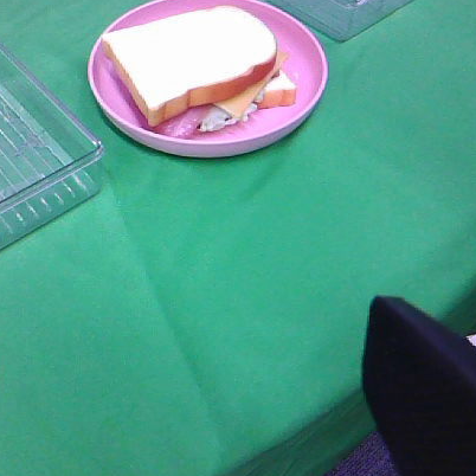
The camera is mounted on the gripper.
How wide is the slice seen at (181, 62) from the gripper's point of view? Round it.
14 cm.
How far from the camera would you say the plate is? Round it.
50 cm.
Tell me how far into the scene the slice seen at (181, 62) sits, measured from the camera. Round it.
49 cm.
